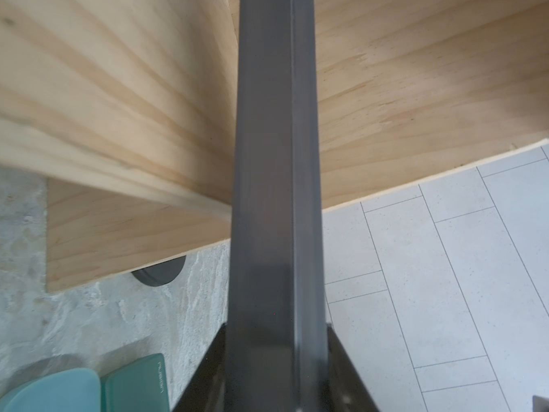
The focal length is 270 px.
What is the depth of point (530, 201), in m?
0.54
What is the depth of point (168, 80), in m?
0.10
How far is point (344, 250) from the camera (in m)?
0.63
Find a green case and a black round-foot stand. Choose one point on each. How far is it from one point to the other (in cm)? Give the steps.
Green case: pixel (134, 389), depth ≈ 26.5 cm
Black round-foot stand: pixel (153, 275), depth ≈ 33.9 cm
Difference across the image ≈ 8.1 cm
Depth difference = 33.9 − 26.5 = 7.4 cm
Distance = √(difference across the image² + depth difference²) = √(8.1² + 7.4²) = 11.0 cm
